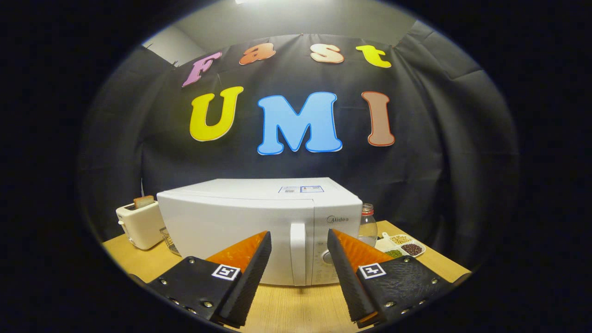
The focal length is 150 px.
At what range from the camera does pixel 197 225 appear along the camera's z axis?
20.5 cm

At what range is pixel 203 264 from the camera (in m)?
0.066

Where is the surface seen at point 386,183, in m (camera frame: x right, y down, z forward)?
(0.379, 0.055, 0.587)

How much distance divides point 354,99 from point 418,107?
0.389 m

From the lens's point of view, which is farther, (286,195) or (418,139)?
(418,139)

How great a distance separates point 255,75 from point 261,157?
477 millimetres

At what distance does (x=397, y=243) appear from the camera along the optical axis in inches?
13.61

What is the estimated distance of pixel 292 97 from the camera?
1.853 ft

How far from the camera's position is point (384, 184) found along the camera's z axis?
0.587 meters

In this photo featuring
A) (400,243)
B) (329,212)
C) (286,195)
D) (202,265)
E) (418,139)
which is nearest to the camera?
(202,265)

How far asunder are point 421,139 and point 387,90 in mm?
323

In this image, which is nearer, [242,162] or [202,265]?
[202,265]

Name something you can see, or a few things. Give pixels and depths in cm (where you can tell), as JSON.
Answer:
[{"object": "white toaster", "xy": [138, 225]}, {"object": "clear bottle", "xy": [367, 225]}, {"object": "round knob", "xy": [327, 257]}, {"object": "wooden table", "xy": [296, 305]}, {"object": "white microwave", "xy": [240, 222], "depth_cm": 20.1}]

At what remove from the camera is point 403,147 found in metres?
0.570

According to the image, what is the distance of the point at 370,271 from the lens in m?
0.066

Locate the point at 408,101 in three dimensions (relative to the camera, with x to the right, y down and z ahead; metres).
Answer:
(0.557, -0.419, 0.545)

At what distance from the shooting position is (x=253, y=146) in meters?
0.587

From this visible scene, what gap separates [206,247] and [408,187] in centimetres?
78.0
